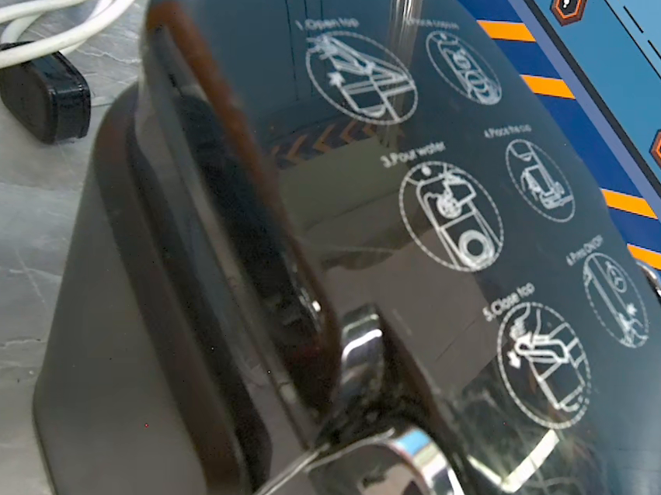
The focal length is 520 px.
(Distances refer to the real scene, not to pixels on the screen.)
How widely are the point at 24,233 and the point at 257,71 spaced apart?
25.2 cm

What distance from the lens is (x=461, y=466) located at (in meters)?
0.078

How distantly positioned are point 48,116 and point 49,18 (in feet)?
0.328

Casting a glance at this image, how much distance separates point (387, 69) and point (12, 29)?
31.7 centimetres

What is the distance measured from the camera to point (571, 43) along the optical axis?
56.2 cm

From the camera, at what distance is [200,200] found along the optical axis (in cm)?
10.3

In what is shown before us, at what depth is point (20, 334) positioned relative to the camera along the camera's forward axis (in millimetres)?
296

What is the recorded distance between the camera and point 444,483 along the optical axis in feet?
0.252

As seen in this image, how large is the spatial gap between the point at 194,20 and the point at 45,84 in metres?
0.239

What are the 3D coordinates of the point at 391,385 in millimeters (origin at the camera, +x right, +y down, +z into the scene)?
(11, 21, 86)

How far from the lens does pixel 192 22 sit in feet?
0.359

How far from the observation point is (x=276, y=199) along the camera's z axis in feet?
0.308

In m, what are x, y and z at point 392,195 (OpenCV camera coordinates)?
(0.013, -0.010, 0.103)

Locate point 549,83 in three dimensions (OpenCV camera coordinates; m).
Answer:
(0.269, -0.191, 0.596)

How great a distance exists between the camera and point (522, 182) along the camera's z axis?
127mm

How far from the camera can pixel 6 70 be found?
12.86 inches
